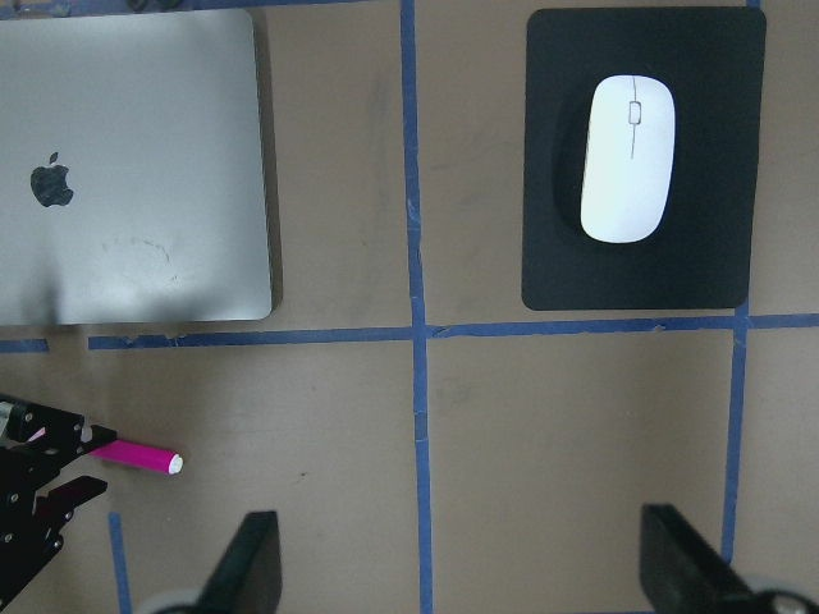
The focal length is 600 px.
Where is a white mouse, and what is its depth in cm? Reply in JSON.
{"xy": [630, 146], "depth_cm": 39.8}
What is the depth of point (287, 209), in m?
0.431
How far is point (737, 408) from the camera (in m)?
0.449
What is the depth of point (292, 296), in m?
0.441
